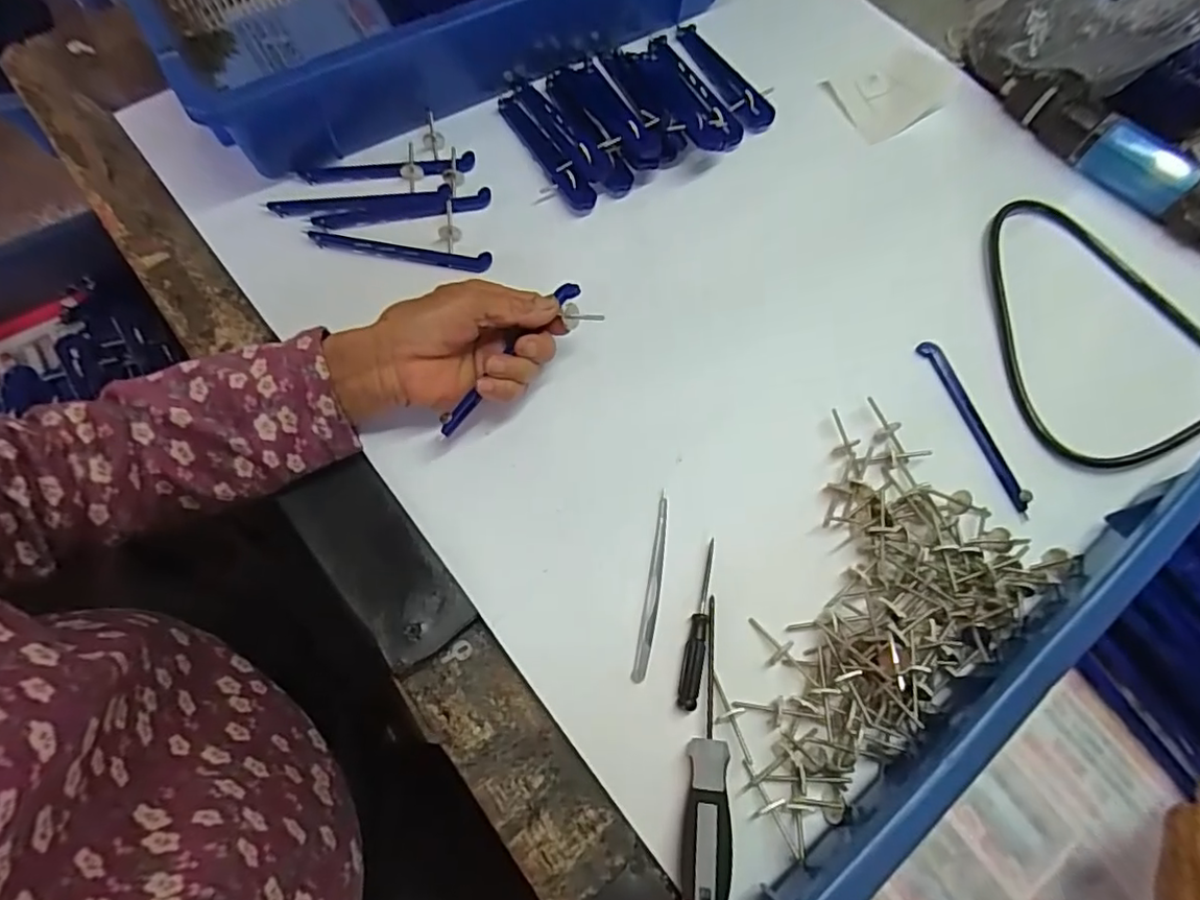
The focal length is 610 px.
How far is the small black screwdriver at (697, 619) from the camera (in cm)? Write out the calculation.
Edge pixels: (712, 538), (685, 711)
Physical span parallel to the image plane ≈ 9.7 cm
Apparent span = √((712 − 685)² + (711 − 538)²) = 175 px
Depth = focal length × physical span ÷ apparent span = 610 × 9.7 ÷ 175 = 33.8 cm
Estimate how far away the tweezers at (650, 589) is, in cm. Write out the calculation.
Edge pixels: (667, 498), (638, 683)
Physical span parallel to the image plane ≈ 10.6 cm
Apparent span = √((667 − 638)² + (683 − 498)²) = 187 px
Depth = focal length × physical span ÷ apparent span = 610 × 10.6 ÷ 187 = 34.6 cm
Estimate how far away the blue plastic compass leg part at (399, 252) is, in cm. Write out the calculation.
Edge pixels: (313, 241), (491, 263)
Physical span parallel to the image plane ≈ 12.2 cm
Apparent span = √((491 − 313)² + (263 − 241)²) = 179 px
Depth = focal length × physical span ÷ apparent span = 610 × 12.2 ÷ 179 = 41.6 cm
